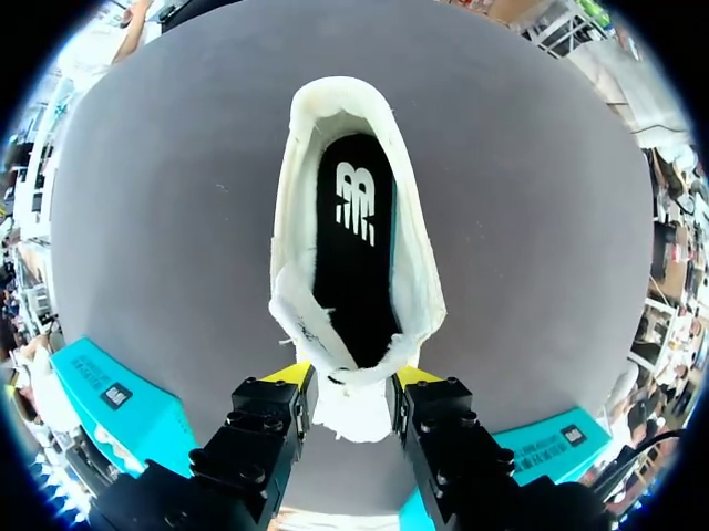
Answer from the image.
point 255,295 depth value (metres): 0.216
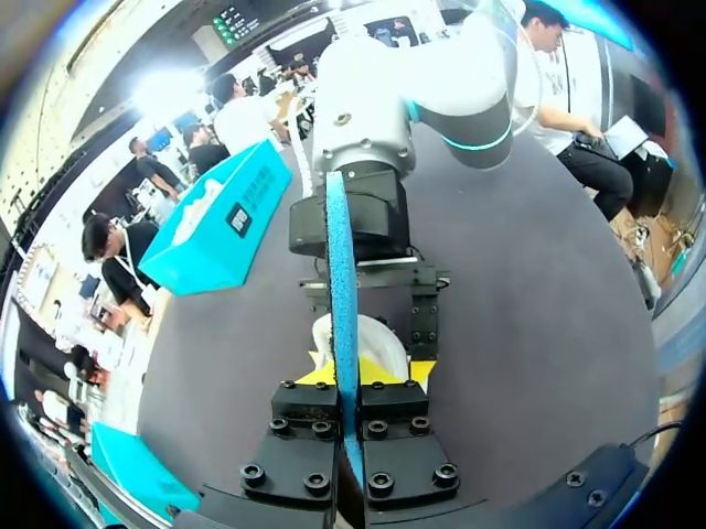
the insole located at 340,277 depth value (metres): 0.082
